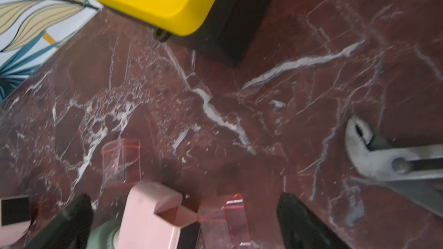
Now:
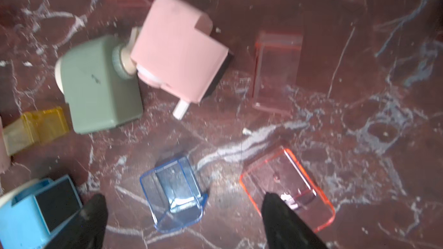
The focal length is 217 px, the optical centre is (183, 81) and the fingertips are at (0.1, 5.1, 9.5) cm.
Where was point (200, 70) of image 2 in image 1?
out of view
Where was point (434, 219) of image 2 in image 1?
out of view
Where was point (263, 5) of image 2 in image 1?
[214, 169]
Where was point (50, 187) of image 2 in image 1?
out of view
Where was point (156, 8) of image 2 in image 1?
[129, 200]
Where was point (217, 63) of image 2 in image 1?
[173, 242]
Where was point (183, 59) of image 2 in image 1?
[149, 243]
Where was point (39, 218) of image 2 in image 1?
out of view
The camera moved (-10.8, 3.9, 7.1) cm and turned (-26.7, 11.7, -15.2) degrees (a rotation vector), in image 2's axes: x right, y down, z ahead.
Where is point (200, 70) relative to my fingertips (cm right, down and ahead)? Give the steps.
Match in image 1: out of view, so can't triangulate
Depth by eye ≈ 17.5 cm
Right of the camera = (x - centre x) * depth / focal length = (200 - 183) * 17.5 / 217 = 1.4 cm
Down from the camera = (y - centre y) * depth / focal length = (70 - 81) * 17.5 / 217 = -0.9 cm
Offset = (right, down, depth) - fingertips = (1.4, -0.9, 17.5) - (0.1, 5.1, 9.5) = (1.3, -6.0, 8.0) cm
Between the fingers? no
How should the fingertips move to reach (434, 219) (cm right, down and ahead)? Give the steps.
Match in image 1: out of view, so can't triangulate
Depth by eye ≈ 17.7 cm
Right of the camera ≈ 20.6 cm
Down from the camera ≈ 10.6 cm
Offset = (right, down, depth) - fingertips = (20.6, 10.6, 17.7) - (0.1, 5.1, 9.5) = (20.5, 5.5, 8.2) cm
Between the fingers? no
